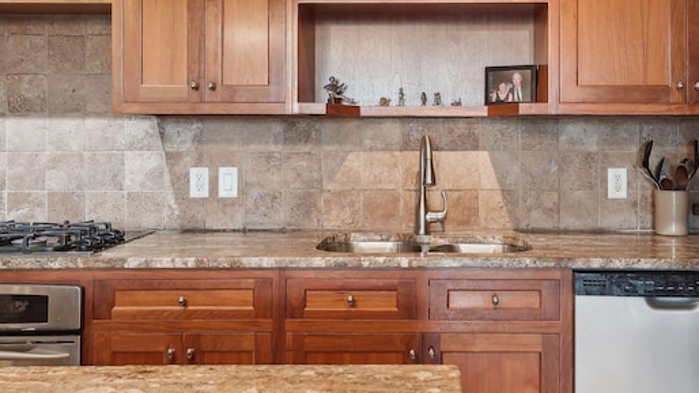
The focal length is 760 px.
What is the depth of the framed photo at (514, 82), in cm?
286.3
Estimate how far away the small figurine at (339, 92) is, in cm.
285.9
